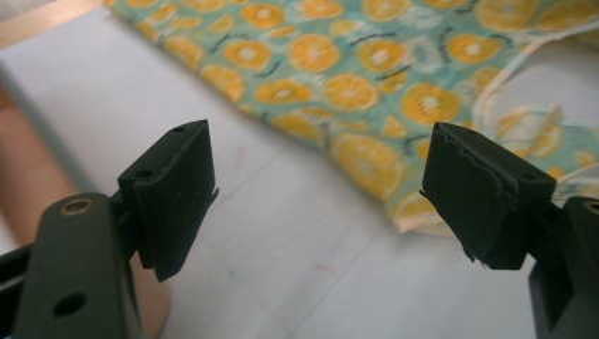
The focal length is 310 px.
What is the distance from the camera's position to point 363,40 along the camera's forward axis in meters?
0.30

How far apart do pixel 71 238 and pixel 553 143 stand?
271 millimetres

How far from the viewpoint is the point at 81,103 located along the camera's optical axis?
10.46 inches

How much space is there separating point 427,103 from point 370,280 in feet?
0.50

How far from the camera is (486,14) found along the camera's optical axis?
31.3 cm

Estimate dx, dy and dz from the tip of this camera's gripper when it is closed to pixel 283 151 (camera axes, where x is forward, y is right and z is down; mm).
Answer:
(128, -17, -9)

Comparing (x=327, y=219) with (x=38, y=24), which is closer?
(x=327, y=219)

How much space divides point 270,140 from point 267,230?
0.246ft

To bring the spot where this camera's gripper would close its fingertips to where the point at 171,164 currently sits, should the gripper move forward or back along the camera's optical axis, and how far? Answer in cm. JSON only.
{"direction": "back", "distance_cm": 2.8}

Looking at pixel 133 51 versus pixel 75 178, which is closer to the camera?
pixel 75 178

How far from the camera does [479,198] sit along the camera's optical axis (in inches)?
3.23

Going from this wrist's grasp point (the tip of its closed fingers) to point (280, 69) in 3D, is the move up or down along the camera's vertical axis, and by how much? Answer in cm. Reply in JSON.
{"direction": "up", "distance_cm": 8.5}

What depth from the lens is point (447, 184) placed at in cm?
9.6

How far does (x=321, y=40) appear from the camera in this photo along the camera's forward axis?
11.81 inches

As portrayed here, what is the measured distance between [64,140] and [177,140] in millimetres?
214

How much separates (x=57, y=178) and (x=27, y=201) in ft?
0.07

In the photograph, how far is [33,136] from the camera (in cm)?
24.4

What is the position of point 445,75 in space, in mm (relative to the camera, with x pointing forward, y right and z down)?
(271, 130, -84)

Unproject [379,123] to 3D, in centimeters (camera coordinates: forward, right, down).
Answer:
(23.5, 6.1, -3.6)

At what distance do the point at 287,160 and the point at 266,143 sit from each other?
24 mm

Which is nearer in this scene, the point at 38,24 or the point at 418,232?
the point at 418,232

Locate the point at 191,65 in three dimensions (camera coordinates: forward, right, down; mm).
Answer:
(281, -99, -96)

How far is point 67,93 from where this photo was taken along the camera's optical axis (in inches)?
10.72

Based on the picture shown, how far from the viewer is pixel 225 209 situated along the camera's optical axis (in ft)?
0.69

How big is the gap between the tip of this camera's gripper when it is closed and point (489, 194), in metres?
0.05
